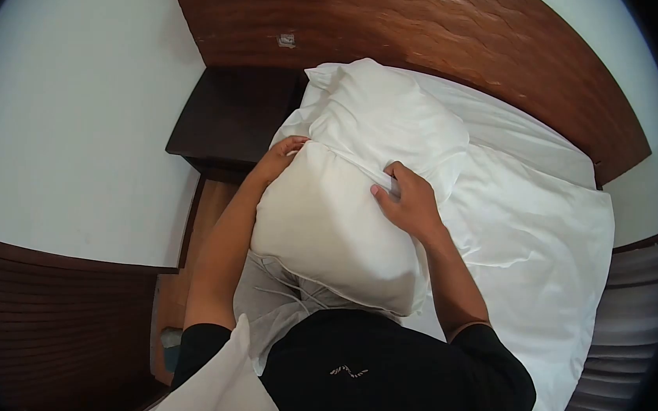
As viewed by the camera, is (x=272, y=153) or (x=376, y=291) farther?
(x=272, y=153)

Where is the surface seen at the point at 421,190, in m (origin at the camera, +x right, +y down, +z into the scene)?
(0.147, -0.023, 0.364)

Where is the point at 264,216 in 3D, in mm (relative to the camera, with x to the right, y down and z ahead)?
(-114, 19, 415)

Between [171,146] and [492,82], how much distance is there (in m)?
1.414

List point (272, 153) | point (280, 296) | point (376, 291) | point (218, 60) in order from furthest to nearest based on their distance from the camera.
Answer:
point (218, 60) > point (280, 296) > point (272, 153) > point (376, 291)

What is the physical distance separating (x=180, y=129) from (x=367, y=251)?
95.8 cm

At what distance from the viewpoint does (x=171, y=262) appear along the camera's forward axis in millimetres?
945

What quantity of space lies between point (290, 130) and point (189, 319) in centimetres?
57.9

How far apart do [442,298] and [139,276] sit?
1495 millimetres

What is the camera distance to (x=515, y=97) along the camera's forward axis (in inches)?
30.51

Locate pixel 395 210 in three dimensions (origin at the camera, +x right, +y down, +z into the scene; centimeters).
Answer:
(10.5, 0.8, 37.2)

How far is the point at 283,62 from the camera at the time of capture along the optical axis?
920mm

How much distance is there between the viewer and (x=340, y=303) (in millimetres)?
514

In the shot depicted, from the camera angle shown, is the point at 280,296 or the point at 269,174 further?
the point at 280,296

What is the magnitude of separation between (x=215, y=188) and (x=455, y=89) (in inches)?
51.68

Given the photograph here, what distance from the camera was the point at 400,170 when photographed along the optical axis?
37.7cm

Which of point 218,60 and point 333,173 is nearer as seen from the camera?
point 333,173

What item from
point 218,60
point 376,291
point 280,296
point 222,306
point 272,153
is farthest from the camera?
point 218,60

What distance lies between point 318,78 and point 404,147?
0.418 m

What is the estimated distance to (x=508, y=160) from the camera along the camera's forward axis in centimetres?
63.9

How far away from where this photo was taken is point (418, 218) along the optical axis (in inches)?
14.03

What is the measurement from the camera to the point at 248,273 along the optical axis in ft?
1.932

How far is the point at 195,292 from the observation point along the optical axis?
32.3cm
